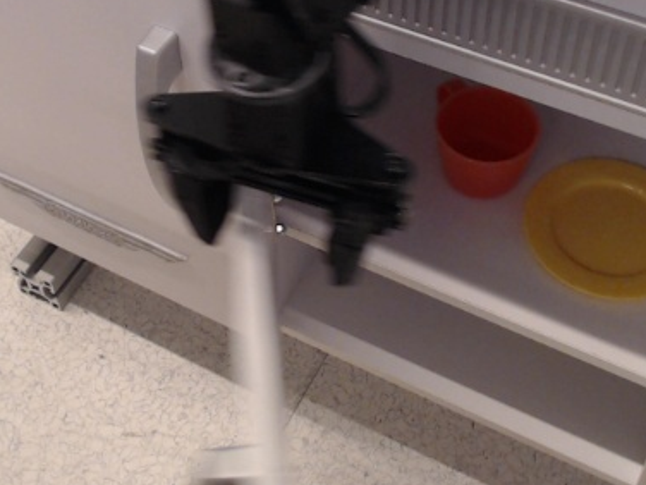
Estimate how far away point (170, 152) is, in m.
0.40
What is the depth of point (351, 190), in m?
0.38
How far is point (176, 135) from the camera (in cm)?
40.2
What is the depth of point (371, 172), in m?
0.37
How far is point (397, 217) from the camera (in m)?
0.39
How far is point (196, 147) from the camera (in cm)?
40.2
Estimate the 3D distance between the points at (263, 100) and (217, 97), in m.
0.06
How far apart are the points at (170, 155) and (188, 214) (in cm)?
3.2
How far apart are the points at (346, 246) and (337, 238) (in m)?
0.005
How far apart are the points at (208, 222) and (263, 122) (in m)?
0.08
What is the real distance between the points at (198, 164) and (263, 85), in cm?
7.2
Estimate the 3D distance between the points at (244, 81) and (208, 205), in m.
0.09
